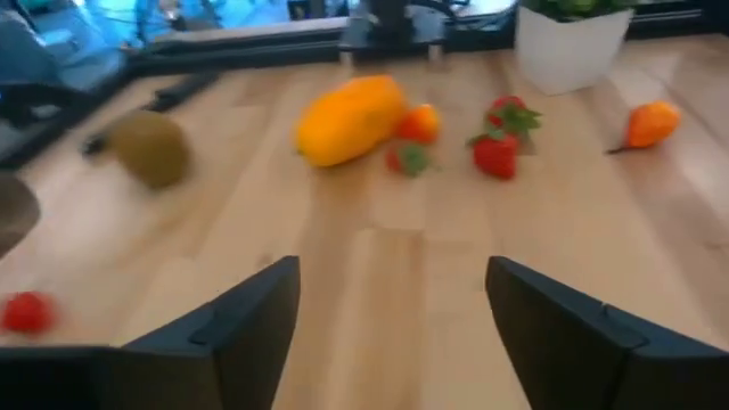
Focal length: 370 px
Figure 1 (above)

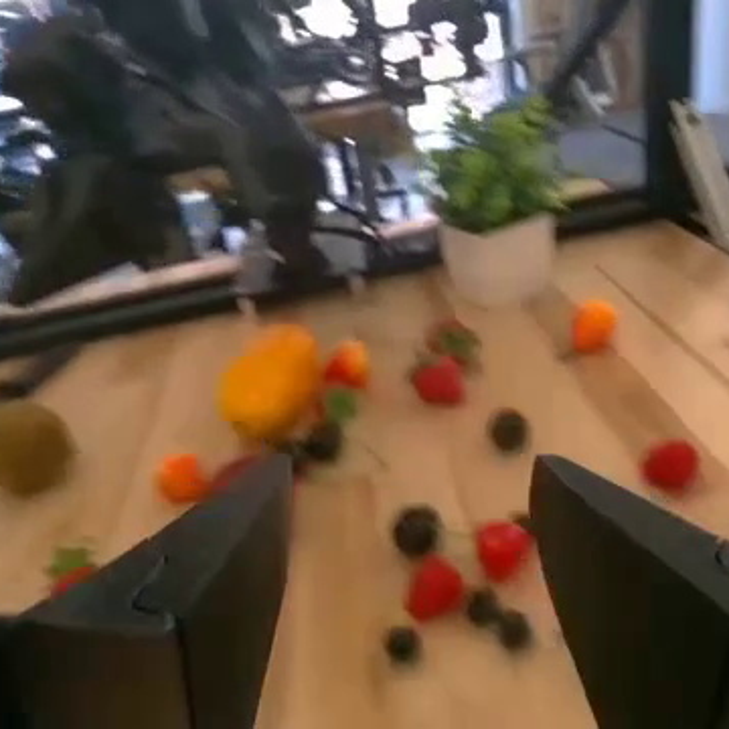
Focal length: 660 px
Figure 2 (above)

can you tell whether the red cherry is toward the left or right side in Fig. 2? Right.
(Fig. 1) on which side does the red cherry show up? Left.
